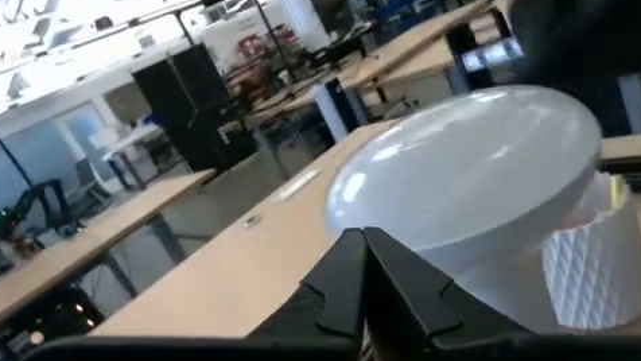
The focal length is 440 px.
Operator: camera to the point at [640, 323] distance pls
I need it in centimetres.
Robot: 40.8 centimetres
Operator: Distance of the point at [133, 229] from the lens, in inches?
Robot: 83.9 inches
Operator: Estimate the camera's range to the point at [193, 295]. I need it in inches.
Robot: 38.9 inches
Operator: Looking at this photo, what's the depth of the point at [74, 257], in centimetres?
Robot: 204.6 centimetres
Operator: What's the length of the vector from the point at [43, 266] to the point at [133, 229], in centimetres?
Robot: 55.0 centimetres
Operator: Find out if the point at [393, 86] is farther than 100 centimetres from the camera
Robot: yes
